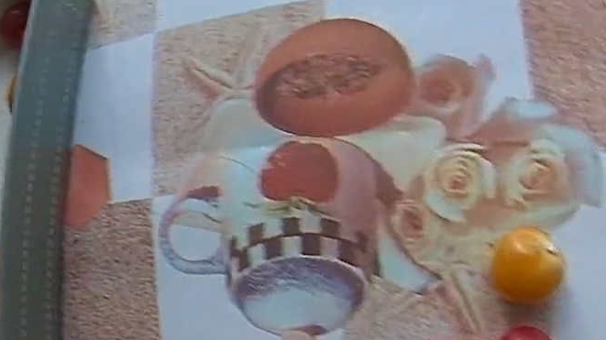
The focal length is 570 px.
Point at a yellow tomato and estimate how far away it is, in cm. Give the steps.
Location: (528, 268)
Edge pixels: (528, 226), (528, 302)
Size in the image = 302 - 226 = 76 px
Actual size ≈ 2.1 cm
Distance from the camera = focal length * actual size / size in the image = 570 * 2.1 / 76 = 15.8 cm
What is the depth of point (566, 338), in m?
0.165
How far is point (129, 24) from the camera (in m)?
0.197
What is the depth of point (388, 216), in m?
0.176
